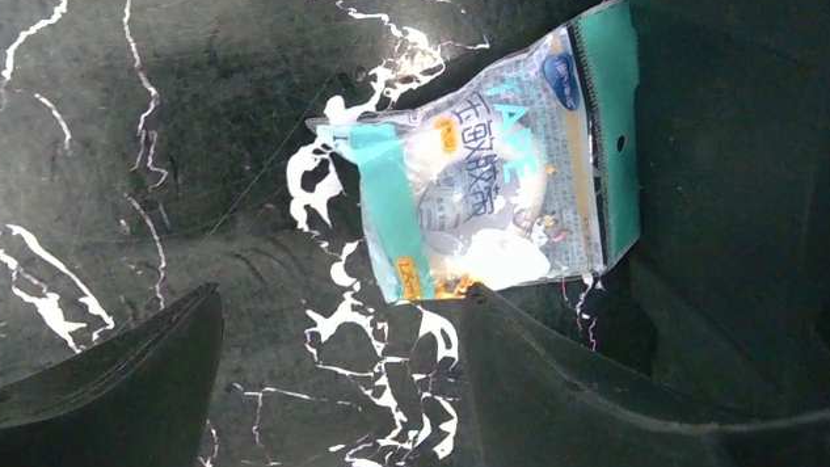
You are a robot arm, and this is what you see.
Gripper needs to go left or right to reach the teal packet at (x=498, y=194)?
right
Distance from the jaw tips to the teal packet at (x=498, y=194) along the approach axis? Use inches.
0.9 inches
